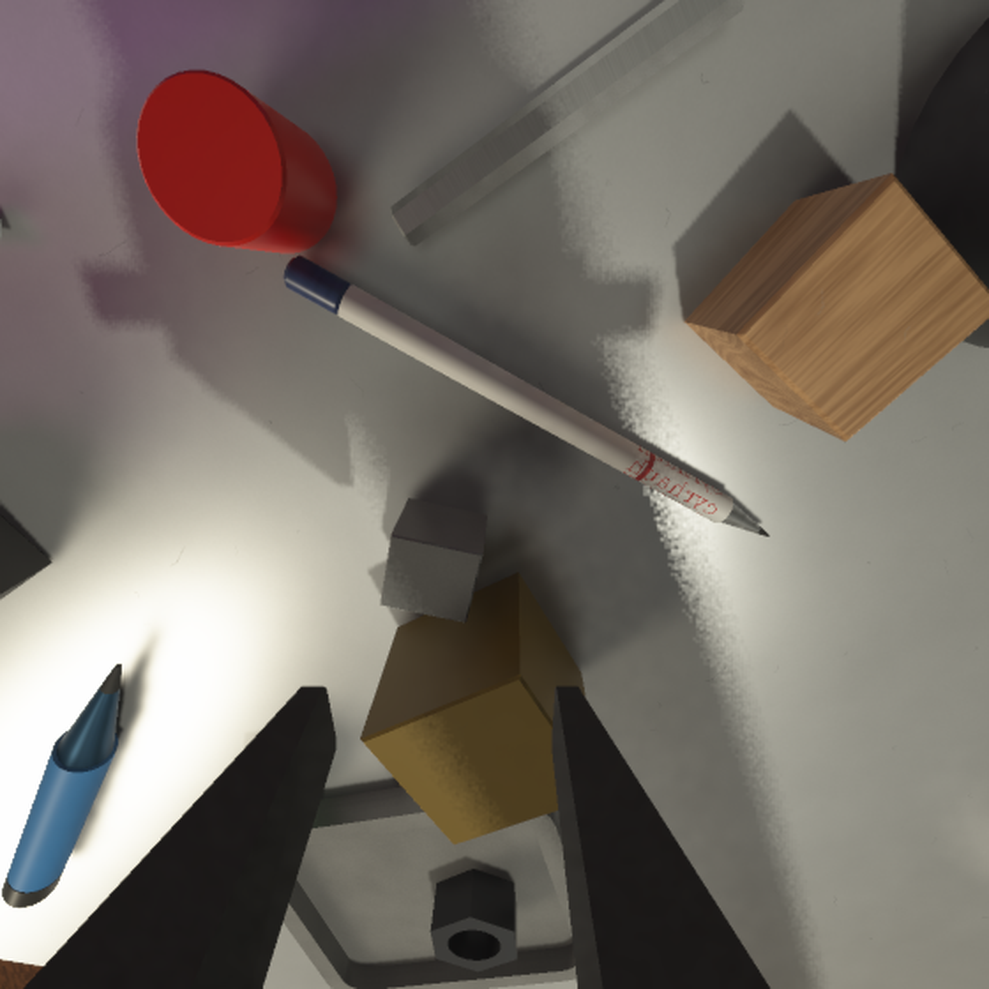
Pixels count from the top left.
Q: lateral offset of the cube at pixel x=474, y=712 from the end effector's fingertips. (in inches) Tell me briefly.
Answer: I'd say 0.2 inches to the right.
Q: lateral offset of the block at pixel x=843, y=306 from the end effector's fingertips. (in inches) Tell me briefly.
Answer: Best guess: 2.8 inches to the right.
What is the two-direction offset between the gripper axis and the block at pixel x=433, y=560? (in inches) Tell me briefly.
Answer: Jog 0.2 inches to the left and 0.4 inches up.
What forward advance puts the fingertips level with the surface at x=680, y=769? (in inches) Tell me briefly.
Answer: That'd be 2.1 inches.
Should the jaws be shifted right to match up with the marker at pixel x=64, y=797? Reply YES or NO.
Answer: NO
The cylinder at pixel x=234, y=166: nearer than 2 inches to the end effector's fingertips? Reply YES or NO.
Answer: NO
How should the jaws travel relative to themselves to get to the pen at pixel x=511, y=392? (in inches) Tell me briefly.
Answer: Shift 0.5 inches to the right, 1.9 inches up and 2.1 inches forward.
